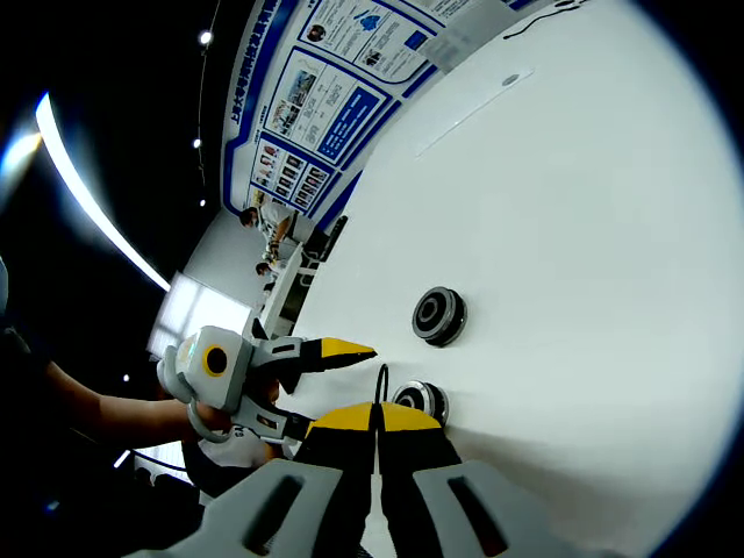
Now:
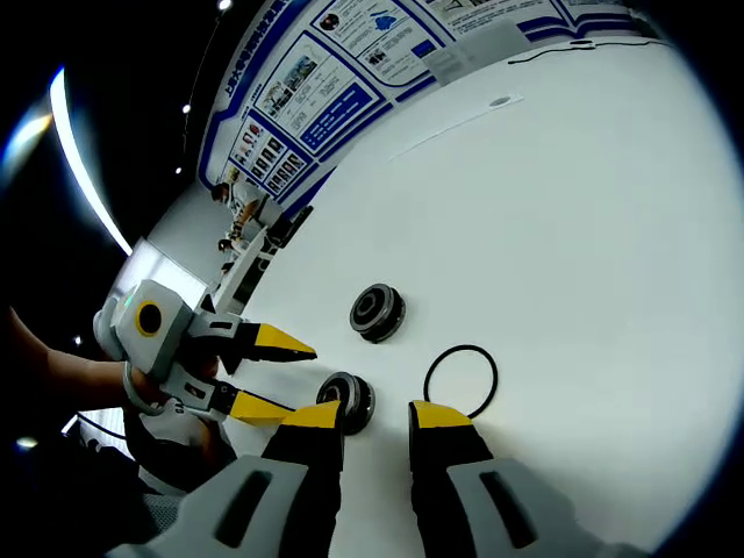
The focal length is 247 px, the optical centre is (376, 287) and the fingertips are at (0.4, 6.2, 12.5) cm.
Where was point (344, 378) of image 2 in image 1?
[416, 387]
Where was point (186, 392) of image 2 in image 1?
[258, 423]
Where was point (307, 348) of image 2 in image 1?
[368, 348]
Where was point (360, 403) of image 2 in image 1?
[435, 410]
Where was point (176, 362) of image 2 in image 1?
[244, 395]
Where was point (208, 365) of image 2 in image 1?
[271, 390]
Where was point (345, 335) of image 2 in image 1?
[409, 342]
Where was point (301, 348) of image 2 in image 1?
[363, 349]
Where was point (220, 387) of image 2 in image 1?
[291, 418]
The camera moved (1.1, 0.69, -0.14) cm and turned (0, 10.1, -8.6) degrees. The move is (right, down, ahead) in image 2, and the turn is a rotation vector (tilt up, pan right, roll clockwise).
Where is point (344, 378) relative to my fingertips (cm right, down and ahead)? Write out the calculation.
Same point in image 1: (416, 387)
Lens distortion: too large to triangulate
Depth by eye ≈ 15.3 cm
Right of the camera ≈ -2.1 cm
Down from the camera ≈ 6.0 cm
Offset = (right, down, depth) - fingertips = (-2.1, 6.0, 15.3) - (0.4, 6.2, 12.5) = (-2.5, -0.2, 2.8) cm
Is that point where the fingertips would close? no
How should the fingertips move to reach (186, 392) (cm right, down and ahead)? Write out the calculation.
Same point in image 1: (258, 423)
Lens distortion: too large to triangulate
Depth by eye ≈ 13.8 cm
Right of the camera ≈ -15.0 cm
Down from the camera ≈ 8.3 cm
Offset = (right, down, depth) - fingertips = (-15.0, 8.3, 13.8) - (0.4, 6.2, 12.5) = (-15.4, 2.1, 1.3) cm
Is that point where the fingertips would close? no
